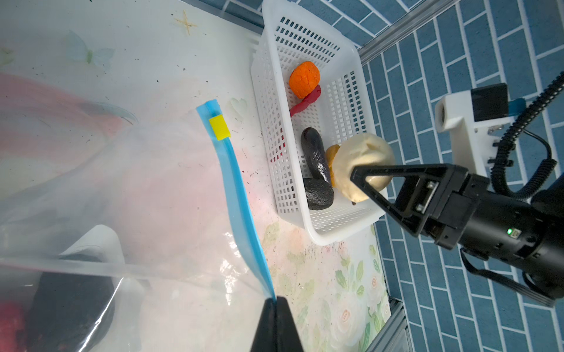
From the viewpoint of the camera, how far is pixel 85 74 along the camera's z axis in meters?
0.225

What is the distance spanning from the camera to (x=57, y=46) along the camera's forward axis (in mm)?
215

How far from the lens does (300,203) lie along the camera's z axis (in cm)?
26.7

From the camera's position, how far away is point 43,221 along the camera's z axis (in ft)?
0.627

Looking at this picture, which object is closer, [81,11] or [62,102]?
[62,102]

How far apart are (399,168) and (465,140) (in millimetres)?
64

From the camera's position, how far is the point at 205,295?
0.900ft

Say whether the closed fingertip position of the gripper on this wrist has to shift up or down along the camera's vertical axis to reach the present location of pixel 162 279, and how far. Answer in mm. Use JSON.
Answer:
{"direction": "down", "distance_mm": 50}

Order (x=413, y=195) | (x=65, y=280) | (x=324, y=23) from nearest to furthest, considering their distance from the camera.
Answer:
(x=413, y=195) < (x=65, y=280) < (x=324, y=23)

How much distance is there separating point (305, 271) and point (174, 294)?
0.776 feet

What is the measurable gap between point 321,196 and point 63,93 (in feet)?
1.166

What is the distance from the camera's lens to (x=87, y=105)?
0.224 m

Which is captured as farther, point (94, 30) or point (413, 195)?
point (94, 30)

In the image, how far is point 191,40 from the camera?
30.9 centimetres

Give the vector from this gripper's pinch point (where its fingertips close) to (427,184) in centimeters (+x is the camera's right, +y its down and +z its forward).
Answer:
(13.1, -5.7, 7.3)

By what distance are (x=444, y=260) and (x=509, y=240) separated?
47.9 cm

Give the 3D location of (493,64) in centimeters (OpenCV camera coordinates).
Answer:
(46.0, -25.3, 41.8)

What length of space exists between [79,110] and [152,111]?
0.233 feet

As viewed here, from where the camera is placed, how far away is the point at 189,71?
0.301 meters

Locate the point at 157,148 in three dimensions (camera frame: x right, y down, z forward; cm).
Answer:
(-15.5, -5.3, 26.0)

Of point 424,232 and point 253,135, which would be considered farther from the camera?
point 253,135

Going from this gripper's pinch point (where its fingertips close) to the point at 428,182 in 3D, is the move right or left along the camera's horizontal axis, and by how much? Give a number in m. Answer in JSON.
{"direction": "right", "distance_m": 0.131}

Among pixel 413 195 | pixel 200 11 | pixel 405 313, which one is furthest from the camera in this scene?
pixel 405 313

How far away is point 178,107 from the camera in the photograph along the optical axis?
28.4 centimetres

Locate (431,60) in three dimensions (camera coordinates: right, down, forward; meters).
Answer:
(0.389, -0.305, 0.489)

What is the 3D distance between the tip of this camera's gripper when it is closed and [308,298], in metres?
0.337

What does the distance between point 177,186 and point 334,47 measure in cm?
38.0
